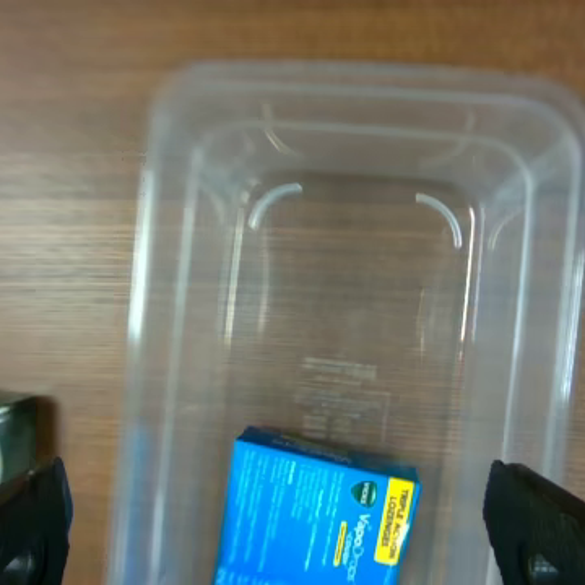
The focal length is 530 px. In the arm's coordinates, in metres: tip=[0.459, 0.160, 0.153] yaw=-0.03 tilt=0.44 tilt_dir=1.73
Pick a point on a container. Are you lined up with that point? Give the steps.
Container: at (366, 192)
Where the gripper would land: (322, 365)
Gap right in the picture ≈ 0.021 m
Gap up in the picture ≈ 0.083 m
Picture right, in the arm's axes = (cos(yaw), sin(yaw)) = (cos(-0.03), sin(-0.03)) = (1.000, -0.030)
Picture up, in the arm's axes = (-sin(yaw), cos(yaw)) = (0.030, 1.000)
Move = gap right × picture right + gap up × picture up = 0.021 × (1.000, -0.030) + 0.083 × (0.030, 1.000) = (0.023, 0.082) m
Goal = tip + move = (0.459, 0.160) + (0.023, 0.082) = (0.482, 0.242) m
Distance to move = √(0.023² + 0.082²) = 0.085 m
Lined up (within 0.02 m)? 0.085 ≥ 0.02, so no
